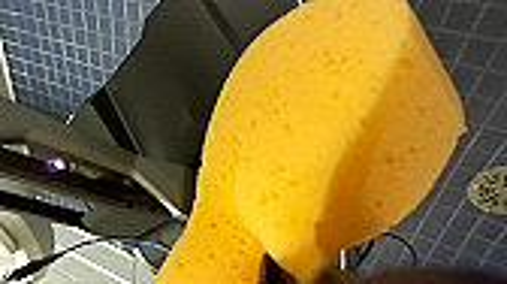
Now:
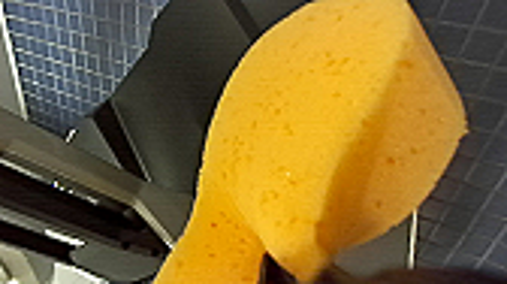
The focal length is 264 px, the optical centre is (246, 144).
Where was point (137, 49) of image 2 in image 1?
[126, 43]
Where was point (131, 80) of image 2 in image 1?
[123, 71]
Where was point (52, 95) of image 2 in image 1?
[43, 86]
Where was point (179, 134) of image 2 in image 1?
[168, 115]
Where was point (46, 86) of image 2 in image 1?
[37, 77]
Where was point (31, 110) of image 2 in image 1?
[21, 100]
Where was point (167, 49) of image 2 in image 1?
[157, 44]
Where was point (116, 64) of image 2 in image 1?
[104, 55]
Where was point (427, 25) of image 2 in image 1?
hidden
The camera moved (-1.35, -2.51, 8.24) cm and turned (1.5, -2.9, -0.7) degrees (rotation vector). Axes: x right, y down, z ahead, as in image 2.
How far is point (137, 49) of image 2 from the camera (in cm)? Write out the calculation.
In image 1: (126, 43)
Lens distortion: small
Without the rotation = (126, 43) rotated by (-1.5, 2.9, 0.7) degrees = (144, 52)
Shift in x = 144 - 137 = 7 px, too small to triangulate
Estimated depth ≈ 70.6 cm
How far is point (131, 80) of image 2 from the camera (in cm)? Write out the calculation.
In image 1: (123, 71)
Lens distortion: small
Without the rotation = (123, 71) rotated by (-1.5, 2.9, 0.7) degrees = (140, 79)
Shift in x = 140 - 131 = 9 px, too small to triangulate
Estimated depth ≈ 45.3 cm
